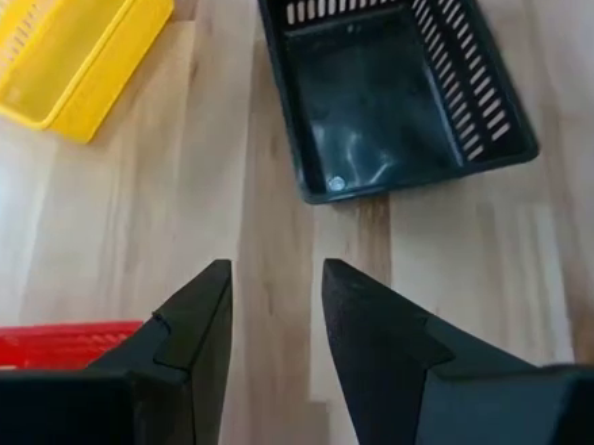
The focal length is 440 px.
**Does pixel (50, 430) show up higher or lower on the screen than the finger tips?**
lower

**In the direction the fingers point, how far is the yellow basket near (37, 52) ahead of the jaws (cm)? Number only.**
25.6

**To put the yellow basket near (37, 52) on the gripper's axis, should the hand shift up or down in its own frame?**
up

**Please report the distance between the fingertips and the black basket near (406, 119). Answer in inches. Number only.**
7.9

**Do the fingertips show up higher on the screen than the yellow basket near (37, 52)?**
no

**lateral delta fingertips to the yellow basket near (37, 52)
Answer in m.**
left: 0.168

